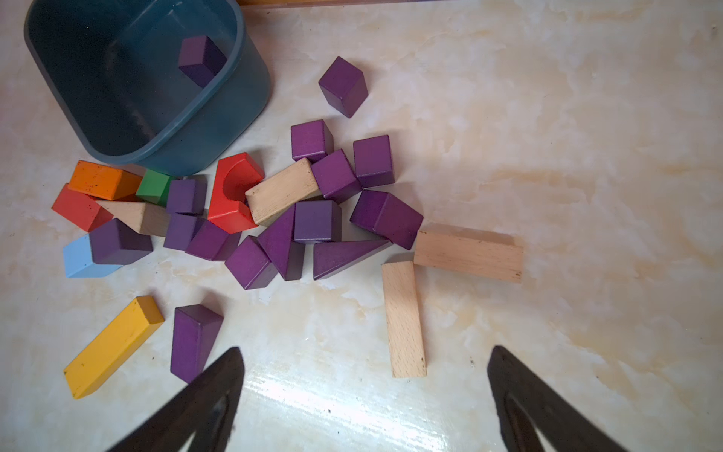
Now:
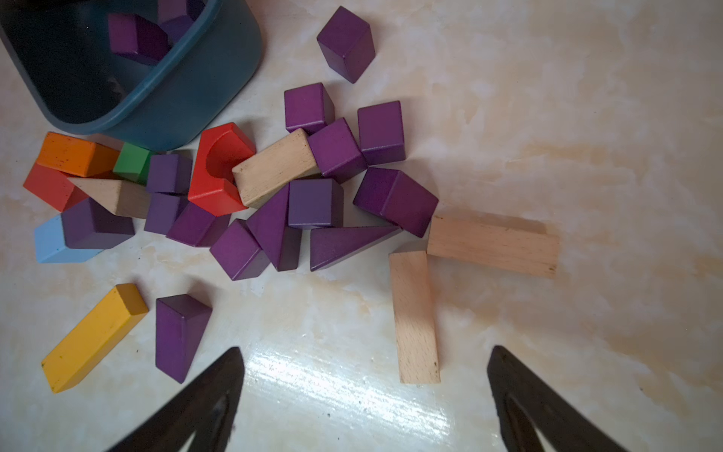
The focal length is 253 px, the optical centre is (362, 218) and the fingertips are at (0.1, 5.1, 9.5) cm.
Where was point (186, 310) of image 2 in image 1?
[202, 317]
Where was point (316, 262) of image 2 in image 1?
[318, 272]
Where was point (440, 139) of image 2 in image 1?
[424, 165]
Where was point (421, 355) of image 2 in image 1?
[410, 352]
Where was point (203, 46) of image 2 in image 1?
[223, 91]
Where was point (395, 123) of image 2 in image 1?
[385, 153]
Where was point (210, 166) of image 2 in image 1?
[226, 190]
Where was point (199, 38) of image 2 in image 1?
[221, 86]
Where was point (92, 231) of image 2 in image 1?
[117, 248]
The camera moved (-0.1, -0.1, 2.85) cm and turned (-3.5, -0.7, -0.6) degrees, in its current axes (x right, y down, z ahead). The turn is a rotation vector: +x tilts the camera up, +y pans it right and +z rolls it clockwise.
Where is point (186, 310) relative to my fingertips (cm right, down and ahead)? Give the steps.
In image 1: (202, 317)
Lens distortion: small
Without the rotation = (202, 317) rotated by (3.5, 0.7, 0.6) degrees = (209, 297)
Disparity in x = 209 - 186 = 23 px
Pixels from centre = 209 - 362 = -153 px
Depth = (focal length * move right - pixels from centre * move ahead) / disparity = (253 * (-0.1) - (-153) * 2.85) / 23 = (-25.3 - (-436.05)) / 23 = 410.75 / 23 = 17.9 cm
Right of the camera: about -12.5 cm
Down from the camera: about 6.0 cm
Offset = (right, down, depth) - fingertips = (-12.5, 6.0, 17.9) - (0.1, 5.1, 9.5) = (-12.6, 0.9, 8.4) cm
Between the fingers? no
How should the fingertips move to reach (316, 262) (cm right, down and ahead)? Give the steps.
In image 1: (318, 272)
Lens distortion: small
Without the rotation = (318, 272) rotated by (3.5, 0.7, 0.6) degrees = (321, 255)
Disparity in y = 255 - 262 = -7 px, too small to triangulate
Depth: about 16.2 cm
Right of the camera: about -3.0 cm
Down from the camera: about 2.6 cm
Offset = (right, down, depth) - fingertips = (-3.0, 2.6, 16.2) - (0.1, 5.1, 9.5) = (-3.1, -2.5, 6.7) cm
Between the fingers? no
